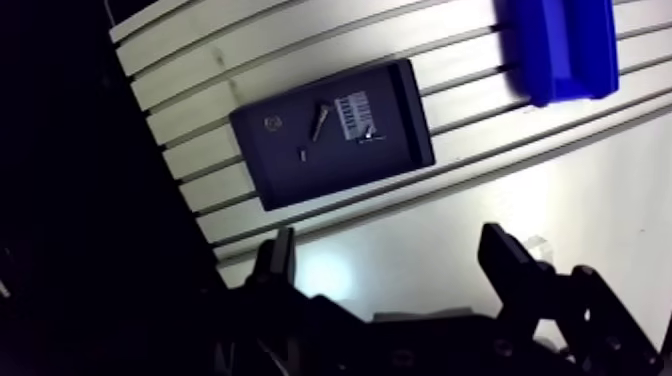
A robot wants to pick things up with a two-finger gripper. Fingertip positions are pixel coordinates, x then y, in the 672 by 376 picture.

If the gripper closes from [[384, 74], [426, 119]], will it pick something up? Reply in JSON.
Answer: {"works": false, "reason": "too_narrow"}

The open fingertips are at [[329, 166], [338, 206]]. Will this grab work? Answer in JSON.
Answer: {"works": true}

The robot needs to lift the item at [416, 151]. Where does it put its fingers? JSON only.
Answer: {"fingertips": [[375, 163], [377, 187]]}

